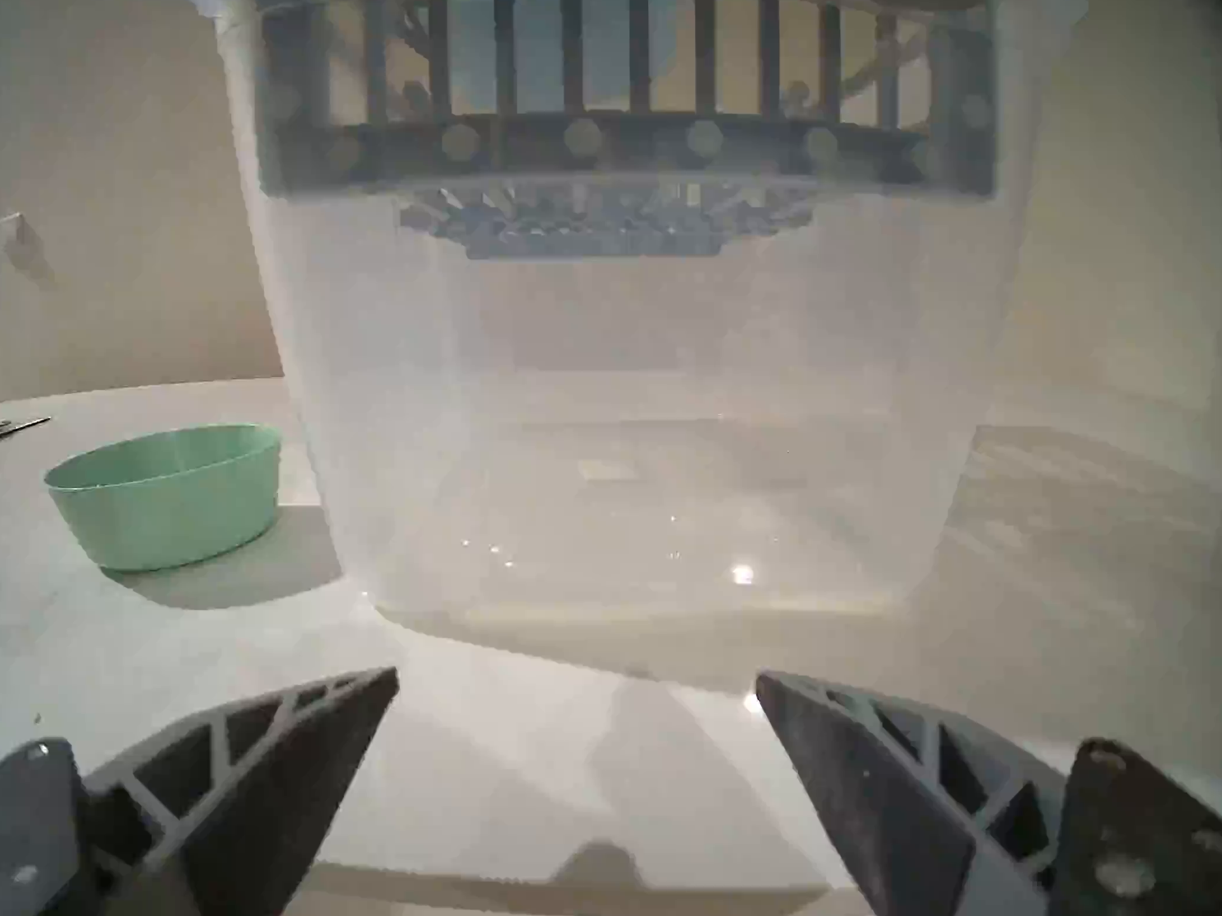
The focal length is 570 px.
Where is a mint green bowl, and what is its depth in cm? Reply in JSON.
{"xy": [167, 495], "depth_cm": 22.8}
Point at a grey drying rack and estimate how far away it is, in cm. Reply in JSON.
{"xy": [620, 149], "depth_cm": 14.4}
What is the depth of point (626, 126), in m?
0.141
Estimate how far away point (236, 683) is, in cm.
17.4
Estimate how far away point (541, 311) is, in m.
0.163
